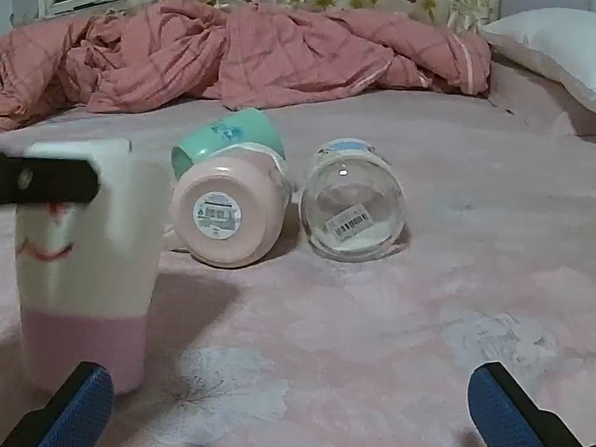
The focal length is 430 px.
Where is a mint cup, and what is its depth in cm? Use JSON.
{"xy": [247, 124], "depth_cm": 40.4}
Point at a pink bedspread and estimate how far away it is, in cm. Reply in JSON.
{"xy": [251, 55], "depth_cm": 100.0}
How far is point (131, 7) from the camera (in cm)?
119.6
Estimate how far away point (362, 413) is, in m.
0.173
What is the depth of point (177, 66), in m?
0.962
